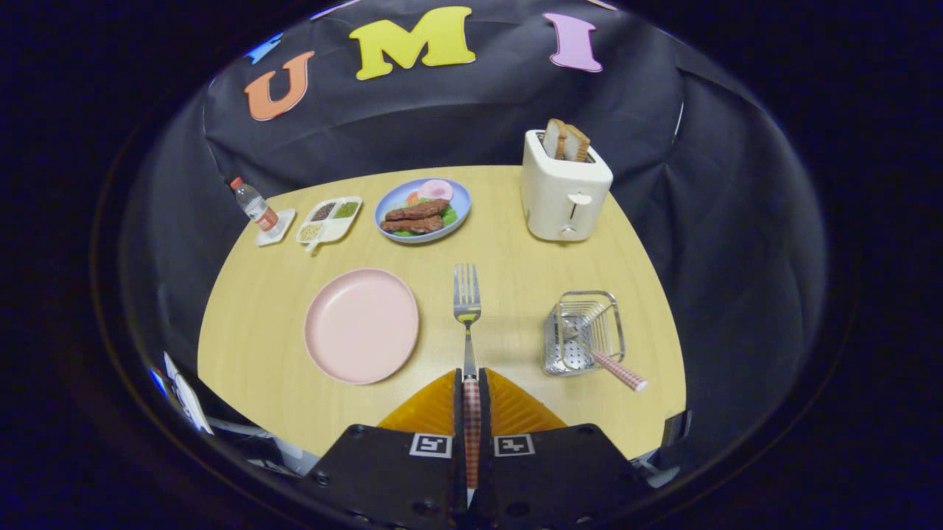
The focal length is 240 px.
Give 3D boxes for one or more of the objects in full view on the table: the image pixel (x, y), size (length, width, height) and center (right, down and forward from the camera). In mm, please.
pink plate: [362, 326]; [217, 202, 17]; [-183, 106, 337] mm

